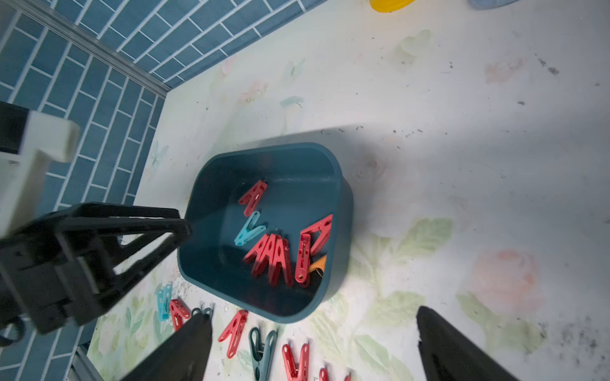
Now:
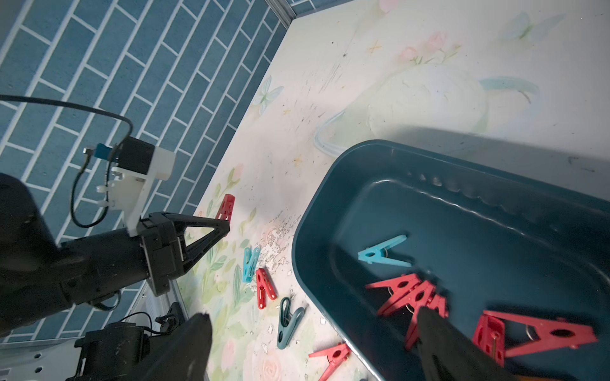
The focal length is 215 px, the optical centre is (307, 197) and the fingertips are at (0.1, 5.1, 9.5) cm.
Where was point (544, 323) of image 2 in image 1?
[322, 221]
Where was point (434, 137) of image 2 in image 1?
[264, 143]
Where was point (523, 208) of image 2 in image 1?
[310, 164]
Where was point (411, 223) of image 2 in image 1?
[261, 203]
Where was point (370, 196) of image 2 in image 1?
[237, 199]
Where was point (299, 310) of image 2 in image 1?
[206, 309]
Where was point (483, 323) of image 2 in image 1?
[299, 240]
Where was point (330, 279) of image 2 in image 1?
[223, 271]
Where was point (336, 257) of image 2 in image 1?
[225, 253]
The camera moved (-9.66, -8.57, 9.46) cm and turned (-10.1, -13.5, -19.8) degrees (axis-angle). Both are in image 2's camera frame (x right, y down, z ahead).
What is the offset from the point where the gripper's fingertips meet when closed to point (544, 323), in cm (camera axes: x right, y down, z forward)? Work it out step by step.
Match in image 1: (322, 221)
Lens distortion: small
Corrected for the turn = (322, 221) rotated by (10.1, 13.5, 19.8) degrees = (371, 197)
Parallax in x = 371 - 544 = -173 px
Pixels from centre = 371 - 307 = 64 px
Depth = (focal length * move right - pixels from centre * move ahead) / parallax = (215 * (-9.66) - 64 * 9.46) / (-173) = (-2076.9 - 605.44) / (-173) = -2682.34 / (-173) = 15.5 cm
Right of the camera: about 17.3 cm
Down from the camera: about 8.5 cm
Offset = (right, down, depth) - fingertips = (17.3, 8.5, 15.5) - (0.1, 5.1, 9.5) = (17.2, 3.4, 6.0) cm
Between the fingers? no
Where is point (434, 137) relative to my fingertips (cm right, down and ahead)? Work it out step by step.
Match in image 1: (264, 143)
Lens distortion: small
Corrected for the turn = (264, 143) rotated by (10.1, 13.5, 19.8) degrees = (342, 98)
Parallax in x = 342 - 434 = -92 px
Pixels from centre = 342 - 307 = 35 px
Depth = (focal length * move right - pixels from centre * move ahead) / parallax = (215 * (-9.66) - 35 * 9.46) / (-92) = (-2076.9 - 331.1) / (-92) = -2408 / (-92) = 26.2 cm
Right of the camera: about 15.5 cm
Down from the camera: about -6.8 cm
Offset = (right, down, depth) - fingertips = (15.5, -6.8, 26.2) - (0.1, 5.1, 9.5) = (15.4, -11.9, 16.7) cm
Between the fingers? no
